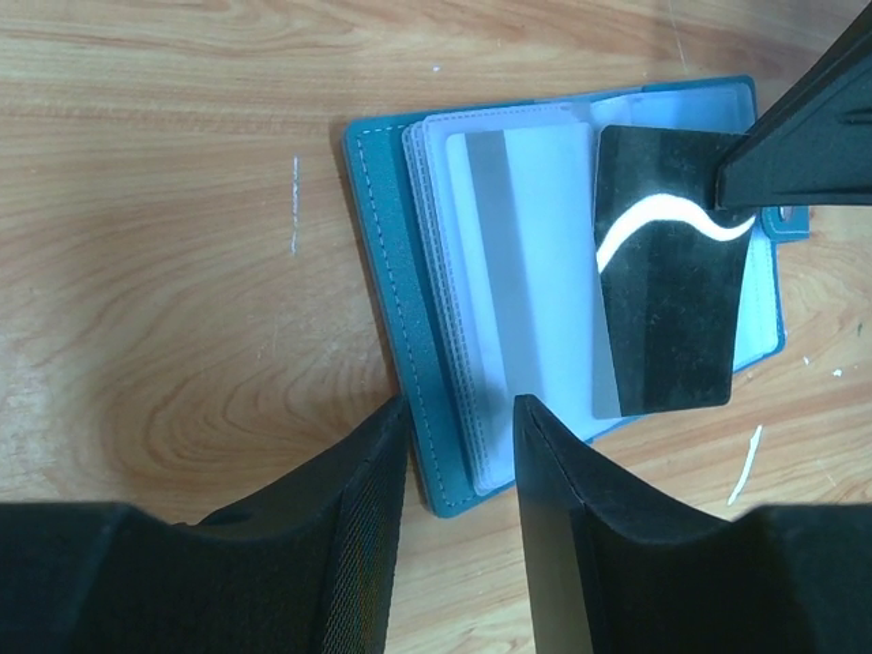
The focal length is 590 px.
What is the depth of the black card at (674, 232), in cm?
17.8
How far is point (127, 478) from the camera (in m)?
0.123
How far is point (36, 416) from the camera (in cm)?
11.4
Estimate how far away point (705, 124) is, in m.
0.191
